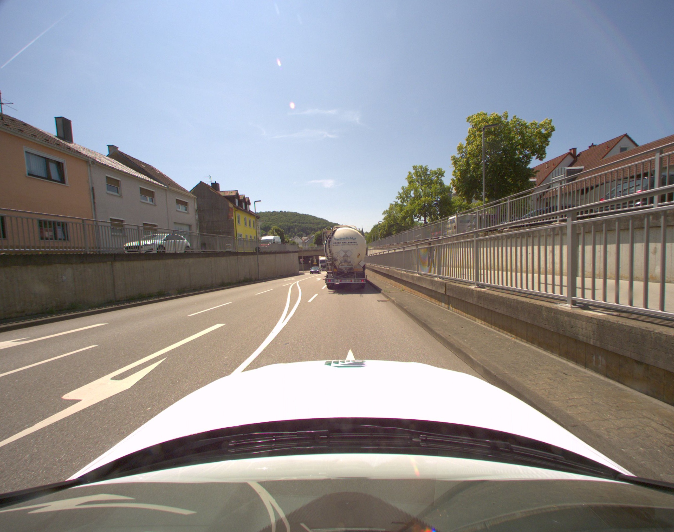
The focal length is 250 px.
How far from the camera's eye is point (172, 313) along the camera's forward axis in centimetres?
839

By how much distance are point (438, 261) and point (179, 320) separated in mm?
8077

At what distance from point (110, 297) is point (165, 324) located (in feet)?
19.1

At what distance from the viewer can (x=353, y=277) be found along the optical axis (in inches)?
580

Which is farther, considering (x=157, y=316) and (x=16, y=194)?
(x=16, y=194)

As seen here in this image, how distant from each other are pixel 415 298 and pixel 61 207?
20.8 metres

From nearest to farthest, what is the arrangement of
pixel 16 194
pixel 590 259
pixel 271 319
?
pixel 590 259, pixel 271 319, pixel 16 194

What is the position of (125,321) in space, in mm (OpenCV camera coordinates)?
(-6265, 1621, 7307)

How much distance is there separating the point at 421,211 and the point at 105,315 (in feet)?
84.9

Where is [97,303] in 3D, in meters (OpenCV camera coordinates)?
(-9.34, 1.47, 9.63)

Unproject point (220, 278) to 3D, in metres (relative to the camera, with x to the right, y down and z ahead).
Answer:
(-9.27, 1.04, 19.24)

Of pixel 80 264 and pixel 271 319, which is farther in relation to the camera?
pixel 80 264

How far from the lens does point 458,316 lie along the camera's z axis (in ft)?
20.7

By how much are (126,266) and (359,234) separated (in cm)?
1115

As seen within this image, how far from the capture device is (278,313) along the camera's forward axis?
326 inches

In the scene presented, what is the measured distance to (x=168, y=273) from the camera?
541 inches

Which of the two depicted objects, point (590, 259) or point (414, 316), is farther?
point (414, 316)

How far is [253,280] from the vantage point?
2506 cm

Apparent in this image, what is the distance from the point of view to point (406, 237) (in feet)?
89.7

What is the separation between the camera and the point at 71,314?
7956mm

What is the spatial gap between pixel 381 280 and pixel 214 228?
3120 centimetres

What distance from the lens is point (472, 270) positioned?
6005mm

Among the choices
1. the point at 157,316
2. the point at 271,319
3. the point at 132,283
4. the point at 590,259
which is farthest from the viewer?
the point at 132,283
